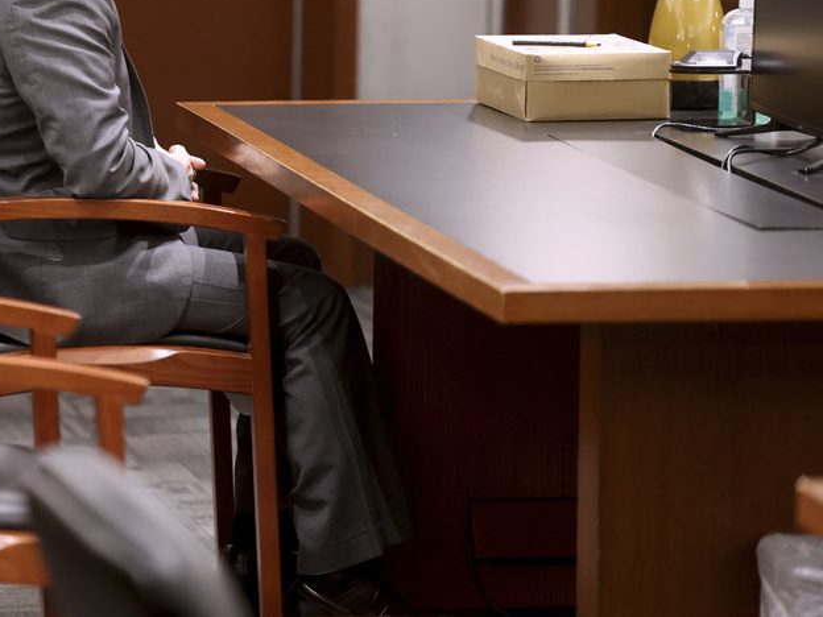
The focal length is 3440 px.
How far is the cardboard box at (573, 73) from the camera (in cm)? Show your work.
Edge pixels: (475, 78), (669, 78)
Physical span ≈ 29.5 cm
Span in pixels = 669 − 475 = 194 px
Depth = focal length × physical span ÷ span in pixels = 3440 × 29.5 ÷ 194 = 523.1 cm
